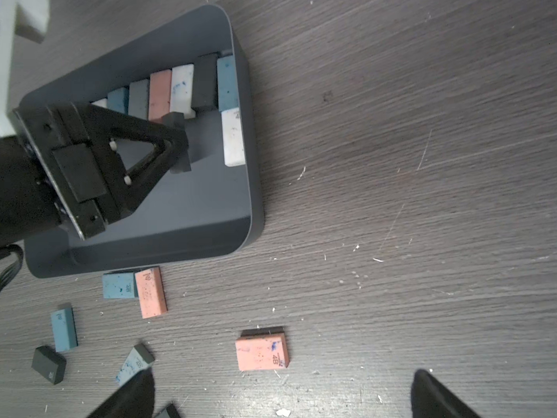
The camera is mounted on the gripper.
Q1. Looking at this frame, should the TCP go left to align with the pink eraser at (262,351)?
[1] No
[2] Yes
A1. [2] Yes

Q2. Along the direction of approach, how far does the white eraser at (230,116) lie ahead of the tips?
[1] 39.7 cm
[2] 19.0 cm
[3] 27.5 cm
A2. [2] 19.0 cm

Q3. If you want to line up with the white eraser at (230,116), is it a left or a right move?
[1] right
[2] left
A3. [2] left

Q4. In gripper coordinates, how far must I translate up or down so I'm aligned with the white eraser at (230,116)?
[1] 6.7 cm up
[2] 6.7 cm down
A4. [1] 6.7 cm up

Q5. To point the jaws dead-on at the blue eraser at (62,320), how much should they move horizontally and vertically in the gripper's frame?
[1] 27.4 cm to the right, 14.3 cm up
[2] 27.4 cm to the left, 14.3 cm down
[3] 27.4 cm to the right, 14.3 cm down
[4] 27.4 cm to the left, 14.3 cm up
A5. [2] 27.4 cm to the left, 14.3 cm down

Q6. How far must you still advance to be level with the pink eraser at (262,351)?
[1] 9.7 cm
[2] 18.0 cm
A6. [1] 9.7 cm

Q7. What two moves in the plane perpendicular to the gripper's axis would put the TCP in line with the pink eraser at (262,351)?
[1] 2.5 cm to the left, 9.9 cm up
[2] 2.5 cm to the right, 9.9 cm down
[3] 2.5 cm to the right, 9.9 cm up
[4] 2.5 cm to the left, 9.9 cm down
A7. [4] 2.5 cm to the left, 9.9 cm down

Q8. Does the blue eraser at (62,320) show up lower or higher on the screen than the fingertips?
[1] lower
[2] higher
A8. [2] higher

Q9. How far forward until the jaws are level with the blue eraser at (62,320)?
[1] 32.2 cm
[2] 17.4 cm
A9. [2] 17.4 cm

